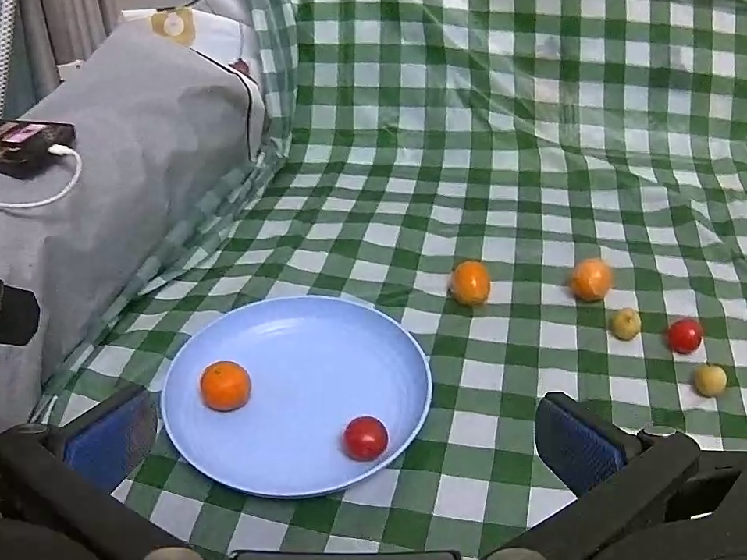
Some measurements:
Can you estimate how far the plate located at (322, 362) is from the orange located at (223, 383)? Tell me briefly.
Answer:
Just about 85 millimetres.
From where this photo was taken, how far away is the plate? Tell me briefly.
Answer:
Approximately 462 millimetres.
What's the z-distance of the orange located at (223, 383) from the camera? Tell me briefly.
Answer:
Roughly 416 millimetres from the viewpoint.
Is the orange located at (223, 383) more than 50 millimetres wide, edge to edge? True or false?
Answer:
false
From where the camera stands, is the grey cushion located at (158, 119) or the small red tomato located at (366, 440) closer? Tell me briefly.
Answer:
The small red tomato is nearer the lens.
